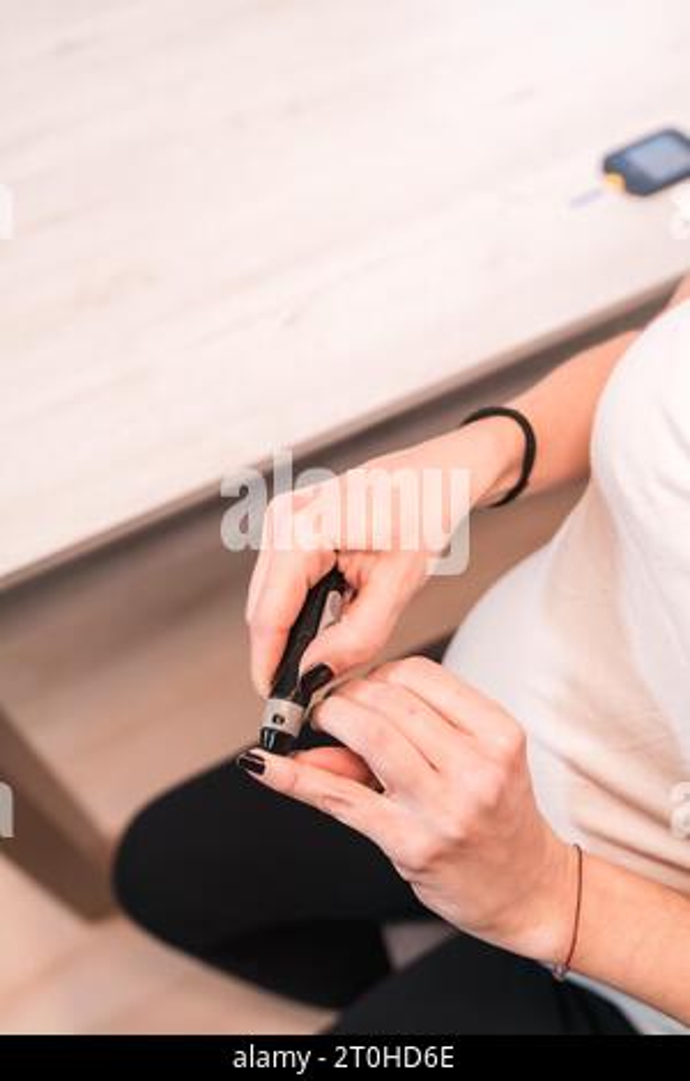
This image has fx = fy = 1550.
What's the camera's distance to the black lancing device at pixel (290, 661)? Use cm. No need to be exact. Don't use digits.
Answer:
seventy-one centimetres
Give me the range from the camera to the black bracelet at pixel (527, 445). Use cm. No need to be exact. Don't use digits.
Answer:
eighty-three centimetres
